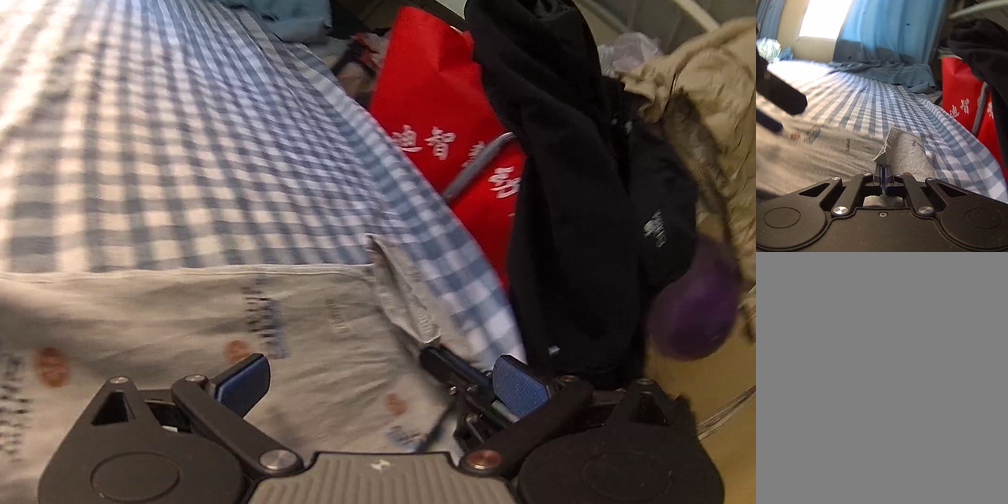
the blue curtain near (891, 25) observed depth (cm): 117.9
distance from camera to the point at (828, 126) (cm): 24.5
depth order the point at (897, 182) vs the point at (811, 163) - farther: point at (811, 163)
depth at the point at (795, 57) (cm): 122.7
